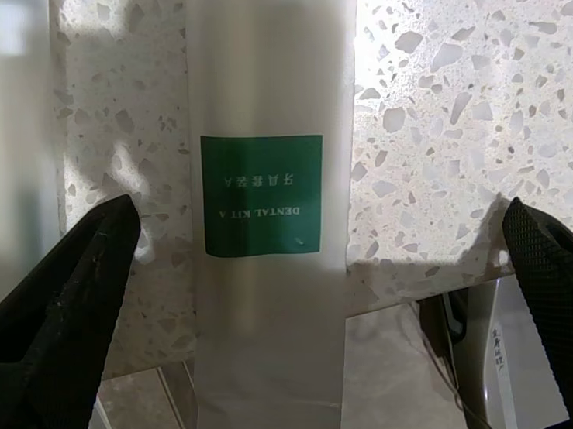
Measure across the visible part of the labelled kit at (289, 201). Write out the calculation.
Actual size ≈ 3.6 cm
Opposite edges: (192, 201), (348, 201)
Size in the image = 348 - 192 = 156 px
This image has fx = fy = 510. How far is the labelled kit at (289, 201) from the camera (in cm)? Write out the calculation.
Distance from the camera = focal length * actual size / size in the image = 510 * 3.6 / 156 = 11.8 cm
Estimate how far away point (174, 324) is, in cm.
13.8
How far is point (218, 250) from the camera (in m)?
0.119
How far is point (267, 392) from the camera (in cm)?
13.6
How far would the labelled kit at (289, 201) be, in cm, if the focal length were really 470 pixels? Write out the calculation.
Distance from the camera = focal length * actual size / size in the image = 470 * 3.6 / 156 = 10.8 cm
